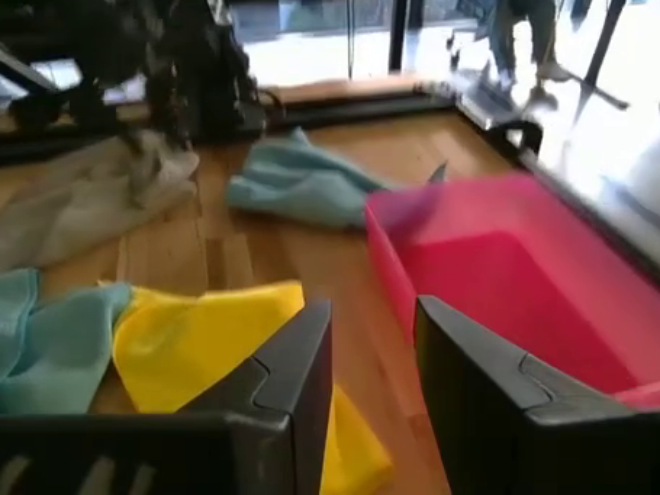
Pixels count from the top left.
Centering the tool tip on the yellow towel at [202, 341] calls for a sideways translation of 11.0 centimeters left.
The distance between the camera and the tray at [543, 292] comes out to 45.2 centimeters.
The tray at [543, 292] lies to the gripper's right.
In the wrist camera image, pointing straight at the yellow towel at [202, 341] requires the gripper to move down.
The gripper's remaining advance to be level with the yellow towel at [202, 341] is 21.6 centimeters.
